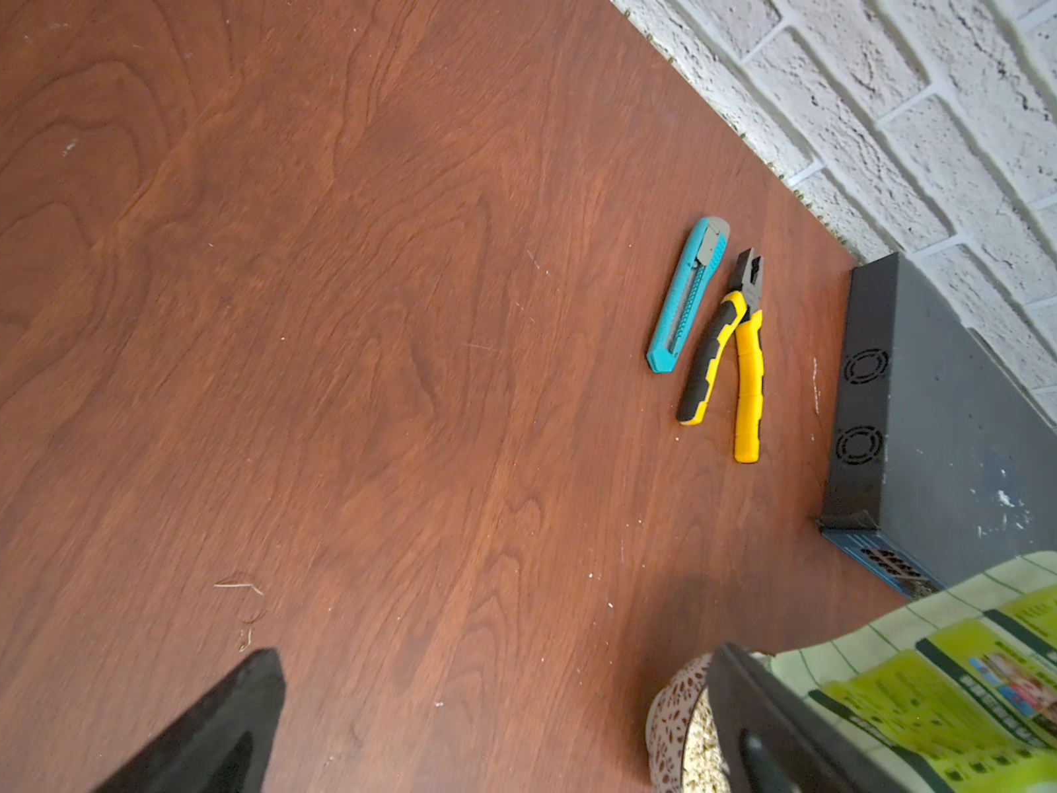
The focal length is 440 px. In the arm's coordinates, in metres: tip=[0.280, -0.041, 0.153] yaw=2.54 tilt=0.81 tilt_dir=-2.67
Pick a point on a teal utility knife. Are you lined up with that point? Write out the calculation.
Teal utility knife: at (704, 249)
Going straight down, the gripper lands at: (370, 580)
Error right in the image ≈ 0.247 m
Error up in the image ≈ 0.224 m
Image right, in the arm's axes = (cos(yaw), sin(yaw)) = (cos(2.54), sin(2.54)) = (-0.824, 0.566)
Image up, in the arm's axes = (-sin(yaw), cos(yaw)) = (-0.566, -0.824)
Move = error right * image right + error up * image up = 0.247 * (-0.824, 0.566) + 0.224 * (-0.566, -0.824) = (-0.330, -0.045) m
New position = tip + move = (0.280, -0.041) + (-0.330, -0.045) = (-0.050, -0.086) m
Length of the move = sqrt((-0.330)^2 + (-0.045)^2) = 0.333 m
Lined up (within 0.02 m)? 0.333 >= 0.02, so no
